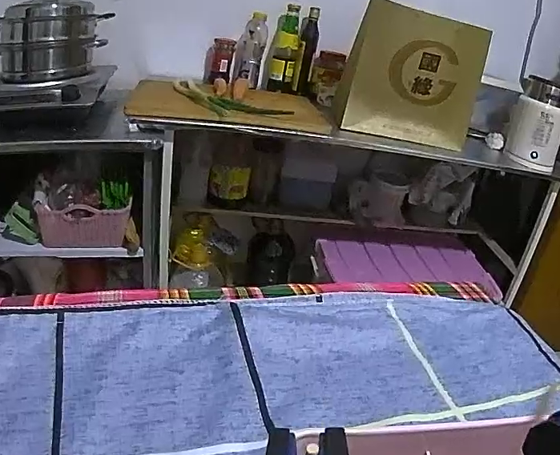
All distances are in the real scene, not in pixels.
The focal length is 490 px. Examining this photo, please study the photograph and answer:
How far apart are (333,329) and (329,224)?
42.55 inches

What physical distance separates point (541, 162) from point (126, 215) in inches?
40.55

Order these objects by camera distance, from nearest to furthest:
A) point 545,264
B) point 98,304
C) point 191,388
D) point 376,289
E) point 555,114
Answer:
point 191,388 → point 98,304 → point 376,289 → point 555,114 → point 545,264

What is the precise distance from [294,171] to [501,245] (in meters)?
0.70

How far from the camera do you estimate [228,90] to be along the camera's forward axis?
117.5 cm

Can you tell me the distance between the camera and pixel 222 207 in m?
1.41

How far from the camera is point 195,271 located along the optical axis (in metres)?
1.30

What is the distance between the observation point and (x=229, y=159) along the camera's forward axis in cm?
137.2

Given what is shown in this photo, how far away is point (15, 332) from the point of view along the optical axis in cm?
38.1

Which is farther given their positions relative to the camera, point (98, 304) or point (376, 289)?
point (376, 289)

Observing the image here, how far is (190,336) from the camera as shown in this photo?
0.42m

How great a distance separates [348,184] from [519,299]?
2.188 feet

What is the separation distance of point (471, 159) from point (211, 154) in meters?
0.69

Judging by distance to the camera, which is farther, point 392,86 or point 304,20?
point 304,20

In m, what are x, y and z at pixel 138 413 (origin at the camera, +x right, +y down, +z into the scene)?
(-0.109, 0.136, 0.340)

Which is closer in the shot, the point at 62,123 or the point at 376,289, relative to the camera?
the point at 376,289

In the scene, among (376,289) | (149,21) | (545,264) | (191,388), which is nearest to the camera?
(191,388)

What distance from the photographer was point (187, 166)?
1344 millimetres

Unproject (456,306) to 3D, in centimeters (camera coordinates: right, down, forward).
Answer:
(19.8, 8.5, 52.4)

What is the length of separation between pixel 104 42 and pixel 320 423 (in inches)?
41.07

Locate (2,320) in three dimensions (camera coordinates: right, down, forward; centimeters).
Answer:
(-25.1, 7.3, 38.7)

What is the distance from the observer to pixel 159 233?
110.4 centimetres

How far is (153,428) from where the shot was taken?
0.33 m
